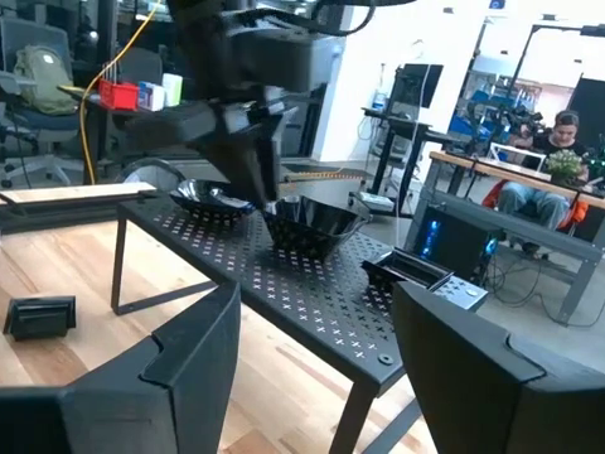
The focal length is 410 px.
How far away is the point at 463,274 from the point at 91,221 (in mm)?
2554

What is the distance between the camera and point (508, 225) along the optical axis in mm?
2831

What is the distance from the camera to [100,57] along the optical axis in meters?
3.157

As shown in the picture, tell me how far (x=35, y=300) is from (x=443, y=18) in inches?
221.88

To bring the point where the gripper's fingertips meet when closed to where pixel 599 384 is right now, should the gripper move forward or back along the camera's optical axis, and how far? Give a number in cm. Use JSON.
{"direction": "back", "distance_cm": 5.3}

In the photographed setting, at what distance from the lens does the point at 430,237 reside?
2.916m

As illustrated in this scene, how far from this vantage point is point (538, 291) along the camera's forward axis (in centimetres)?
299.4

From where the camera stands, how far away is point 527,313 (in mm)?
2690

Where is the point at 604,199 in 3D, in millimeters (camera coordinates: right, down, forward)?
(1794, -161, 2499)

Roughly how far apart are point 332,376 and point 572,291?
282.4cm

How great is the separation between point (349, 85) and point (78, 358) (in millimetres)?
5228

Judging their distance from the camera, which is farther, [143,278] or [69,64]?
[69,64]

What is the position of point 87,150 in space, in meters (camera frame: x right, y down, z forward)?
(-1.321, -0.468, 2.436)

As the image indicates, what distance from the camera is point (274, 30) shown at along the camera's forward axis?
0.285 m

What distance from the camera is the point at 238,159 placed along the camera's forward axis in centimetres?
31.7

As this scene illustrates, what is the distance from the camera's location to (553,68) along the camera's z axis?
404.1 centimetres

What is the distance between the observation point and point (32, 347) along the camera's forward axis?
383 mm

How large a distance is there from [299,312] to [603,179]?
3.144m

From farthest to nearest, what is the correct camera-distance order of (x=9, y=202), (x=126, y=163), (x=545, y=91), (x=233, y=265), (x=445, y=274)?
1. (x=545, y=91)
2. (x=126, y=163)
3. (x=9, y=202)
4. (x=445, y=274)
5. (x=233, y=265)

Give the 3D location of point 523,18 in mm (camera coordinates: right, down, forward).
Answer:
(2454, -2322, 4623)

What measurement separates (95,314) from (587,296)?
12.053 feet

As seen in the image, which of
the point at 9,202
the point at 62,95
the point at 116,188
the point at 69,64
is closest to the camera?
the point at 9,202

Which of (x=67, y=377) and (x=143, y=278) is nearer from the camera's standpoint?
(x=67, y=377)

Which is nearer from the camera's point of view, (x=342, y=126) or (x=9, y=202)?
(x=9, y=202)

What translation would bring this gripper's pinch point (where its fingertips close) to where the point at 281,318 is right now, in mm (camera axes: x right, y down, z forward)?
(-20, 46, 179)

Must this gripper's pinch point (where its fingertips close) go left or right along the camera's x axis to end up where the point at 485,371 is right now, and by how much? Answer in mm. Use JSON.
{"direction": "right", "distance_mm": 24}

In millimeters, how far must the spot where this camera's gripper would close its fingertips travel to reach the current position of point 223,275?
227
